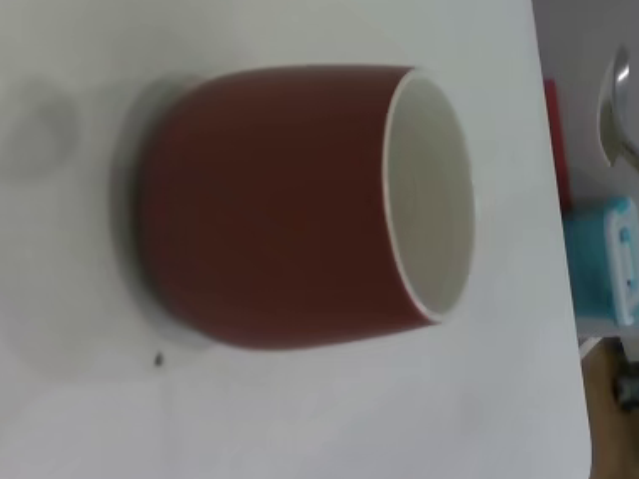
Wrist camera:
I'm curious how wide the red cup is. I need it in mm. 117 mm.
